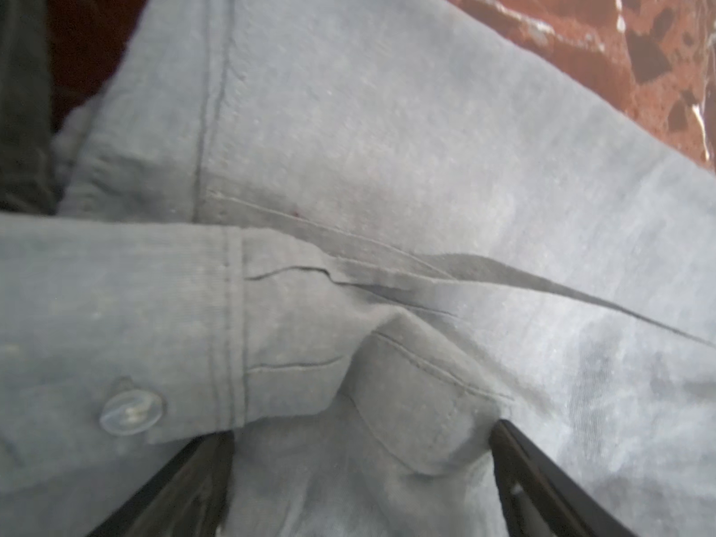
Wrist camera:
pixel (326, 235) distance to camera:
9.8 cm
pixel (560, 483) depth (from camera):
6.7 cm
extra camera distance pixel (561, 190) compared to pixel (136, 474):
4.3 cm
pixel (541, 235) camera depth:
12.1 cm
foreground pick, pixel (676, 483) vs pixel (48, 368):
pixel (48, 368)
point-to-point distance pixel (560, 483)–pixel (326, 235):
8.4 cm
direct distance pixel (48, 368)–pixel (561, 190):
16.2 cm
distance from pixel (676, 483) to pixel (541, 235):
13.3 cm
